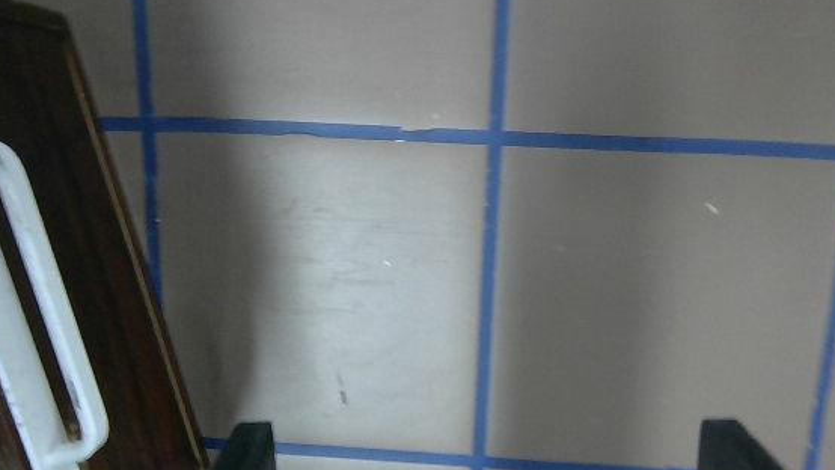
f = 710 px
<question>left or right of the jaws: the handle at pixel (55, 455)
Answer in JSON.</question>
<answer>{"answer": "left"}</answer>
<question>how far ahead along the gripper direction is the handle at pixel (55, 455)
(Unit: cm) Answer in JSON.</question>
<answer>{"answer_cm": 18}</answer>
